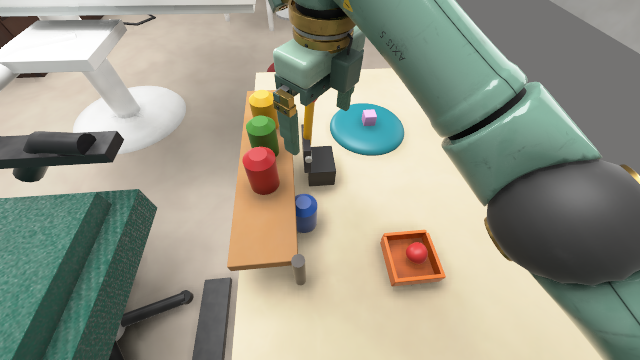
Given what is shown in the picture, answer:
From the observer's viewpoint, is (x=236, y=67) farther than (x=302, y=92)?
Yes

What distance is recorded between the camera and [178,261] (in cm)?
138.0

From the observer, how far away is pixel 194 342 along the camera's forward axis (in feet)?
3.810

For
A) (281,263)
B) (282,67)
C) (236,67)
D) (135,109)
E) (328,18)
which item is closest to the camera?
(328,18)

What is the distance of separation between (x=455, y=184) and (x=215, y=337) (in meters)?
1.197

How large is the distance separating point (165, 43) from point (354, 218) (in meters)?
3.289

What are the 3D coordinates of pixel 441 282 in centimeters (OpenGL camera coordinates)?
(25.8, -21.7, -52.9)

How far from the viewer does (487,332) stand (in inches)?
18.77

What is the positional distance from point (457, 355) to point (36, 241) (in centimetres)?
110.0

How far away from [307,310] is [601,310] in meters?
0.422

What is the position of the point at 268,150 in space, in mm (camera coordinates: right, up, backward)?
(-96, 55, -463)

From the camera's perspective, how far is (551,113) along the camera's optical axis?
16.2cm

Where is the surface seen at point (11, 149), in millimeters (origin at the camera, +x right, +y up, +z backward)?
(-902, 89, -730)

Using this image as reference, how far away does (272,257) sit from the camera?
1.413ft

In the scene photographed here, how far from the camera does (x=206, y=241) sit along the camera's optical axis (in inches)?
57.15

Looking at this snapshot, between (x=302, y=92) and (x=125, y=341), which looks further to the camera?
(x=125, y=341)

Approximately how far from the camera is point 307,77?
0.806ft

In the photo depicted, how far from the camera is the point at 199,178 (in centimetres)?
171.7

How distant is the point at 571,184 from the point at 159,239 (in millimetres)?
1728

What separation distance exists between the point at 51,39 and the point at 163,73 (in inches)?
72.10

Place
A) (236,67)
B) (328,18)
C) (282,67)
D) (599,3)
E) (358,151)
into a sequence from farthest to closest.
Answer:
(599,3), (236,67), (358,151), (282,67), (328,18)

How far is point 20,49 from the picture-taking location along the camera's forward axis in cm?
80.9

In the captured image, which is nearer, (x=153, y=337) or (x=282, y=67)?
(x=282, y=67)
